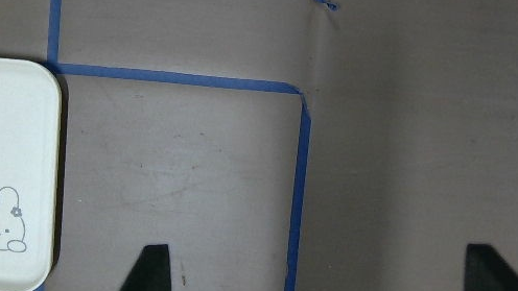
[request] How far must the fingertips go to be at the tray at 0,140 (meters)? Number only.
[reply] 0.407
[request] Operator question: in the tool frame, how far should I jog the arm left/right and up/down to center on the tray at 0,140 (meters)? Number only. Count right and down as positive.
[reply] [-0.282, 0.032]
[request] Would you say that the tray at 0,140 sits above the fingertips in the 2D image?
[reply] yes
